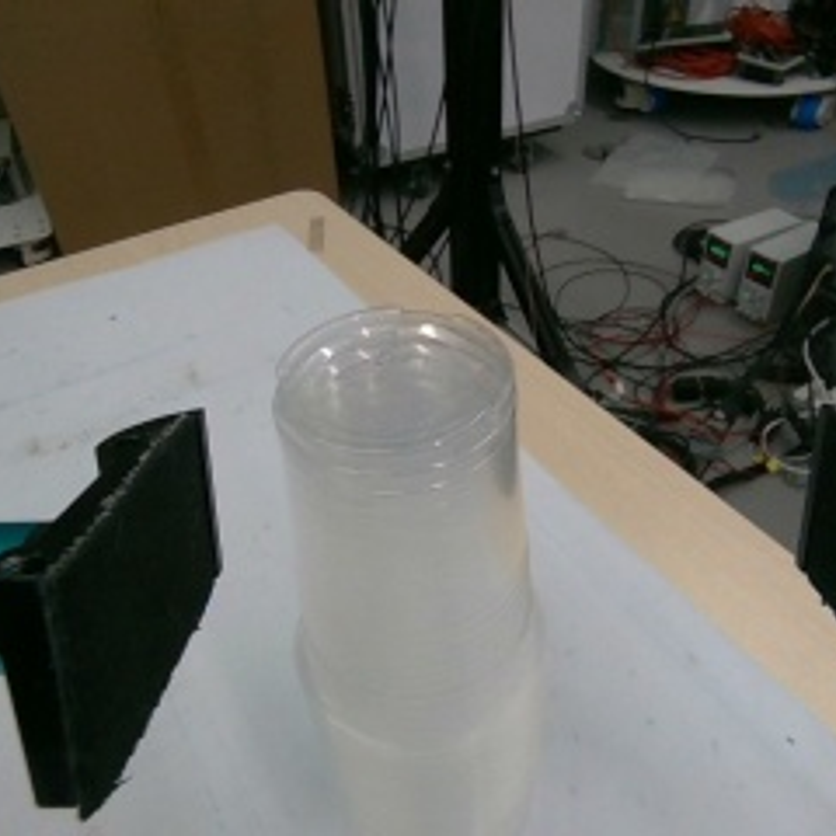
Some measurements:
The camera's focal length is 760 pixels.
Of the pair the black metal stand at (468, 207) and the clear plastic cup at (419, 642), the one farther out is the black metal stand.
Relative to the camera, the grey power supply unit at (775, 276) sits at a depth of 156 cm.
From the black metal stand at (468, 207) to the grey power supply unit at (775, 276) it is 66 cm.
